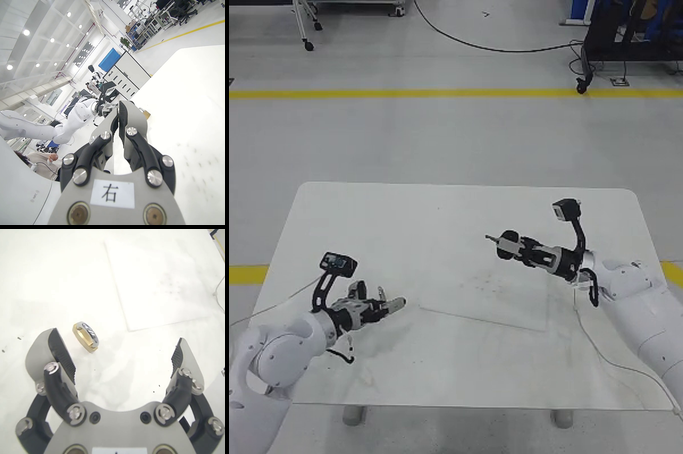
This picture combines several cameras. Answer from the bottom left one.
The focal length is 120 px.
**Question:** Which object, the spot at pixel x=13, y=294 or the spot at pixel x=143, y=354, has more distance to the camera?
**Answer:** The spot at pixel x=143, y=354

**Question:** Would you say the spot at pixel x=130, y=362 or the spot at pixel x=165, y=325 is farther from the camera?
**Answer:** The spot at pixel x=165, y=325

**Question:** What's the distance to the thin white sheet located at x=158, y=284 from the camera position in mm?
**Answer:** 271 mm

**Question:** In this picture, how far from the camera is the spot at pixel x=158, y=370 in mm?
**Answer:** 242 mm

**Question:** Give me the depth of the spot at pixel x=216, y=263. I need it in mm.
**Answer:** 412 mm

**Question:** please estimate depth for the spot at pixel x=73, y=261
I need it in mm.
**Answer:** 208 mm

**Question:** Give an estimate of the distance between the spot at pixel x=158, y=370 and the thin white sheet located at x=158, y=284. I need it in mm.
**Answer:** 198 mm

